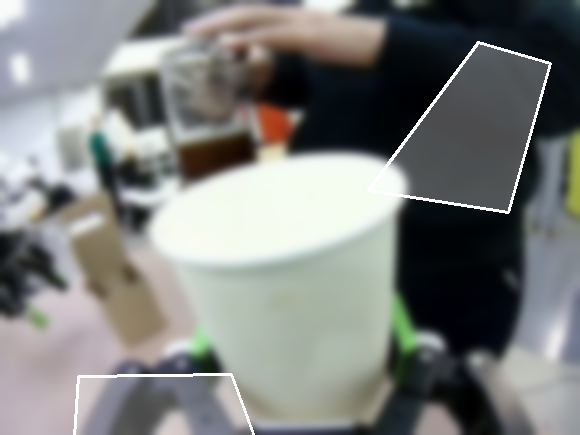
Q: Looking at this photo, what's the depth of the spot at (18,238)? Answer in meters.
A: 0.36
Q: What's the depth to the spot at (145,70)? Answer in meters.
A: 5.46
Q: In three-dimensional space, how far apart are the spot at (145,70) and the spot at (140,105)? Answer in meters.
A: 0.71
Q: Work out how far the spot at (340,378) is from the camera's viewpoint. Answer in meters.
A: 0.09
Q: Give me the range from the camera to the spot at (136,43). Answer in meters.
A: 5.17
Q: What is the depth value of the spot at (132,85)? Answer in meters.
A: 5.55
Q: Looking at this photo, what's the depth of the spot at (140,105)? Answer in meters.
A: 5.74
